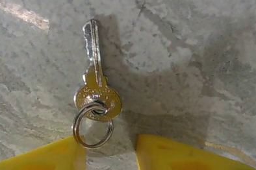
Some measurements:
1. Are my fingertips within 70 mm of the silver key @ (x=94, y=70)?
yes
